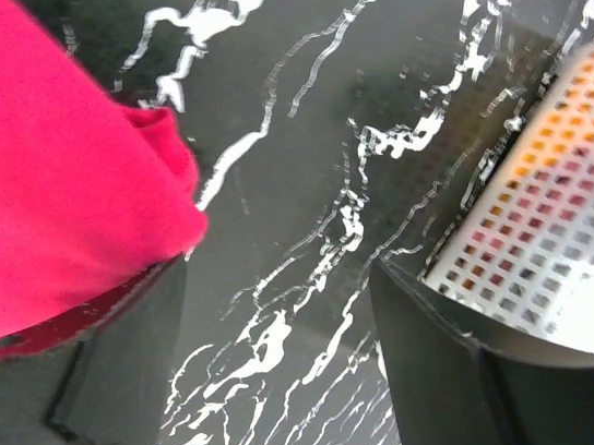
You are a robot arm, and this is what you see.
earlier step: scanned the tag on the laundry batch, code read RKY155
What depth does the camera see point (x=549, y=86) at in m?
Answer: 0.313 metres
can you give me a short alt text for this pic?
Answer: a gripper's dark fingers over a black, white-veined surface, with red fabric on the left and a white perforated basket on the right.
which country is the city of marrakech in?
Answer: morocco
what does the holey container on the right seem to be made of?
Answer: it looks like it's made of plastic.
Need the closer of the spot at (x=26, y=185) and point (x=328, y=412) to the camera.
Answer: the spot at (x=26, y=185)
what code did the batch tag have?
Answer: RKY155
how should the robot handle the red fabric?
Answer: pinch a fold and lift gently
